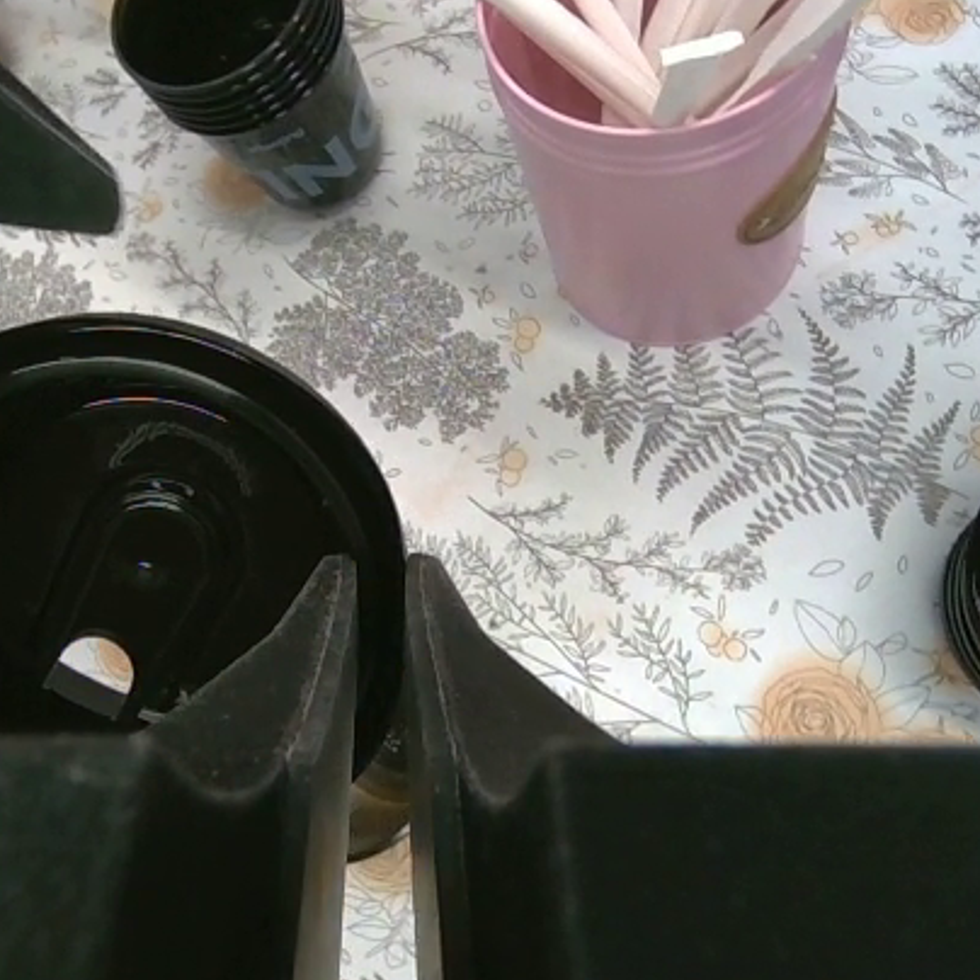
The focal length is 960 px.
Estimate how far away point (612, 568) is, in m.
0.383
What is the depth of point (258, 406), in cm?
14.5
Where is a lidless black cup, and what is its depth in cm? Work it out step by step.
Location: (231, 18)
Endpoints: (161, 109), (343, 18)
Size in pixels = √((343 − 161)² + (109 − 18)²) = 203 px
True size ≈ 7.9 cm
Depth = focal length × true size / size in pixels = 960 × 7.9 / 203 = 37.4 cm
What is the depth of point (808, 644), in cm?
35.4
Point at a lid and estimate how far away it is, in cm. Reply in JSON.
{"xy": [124, 491], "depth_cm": 15.8}
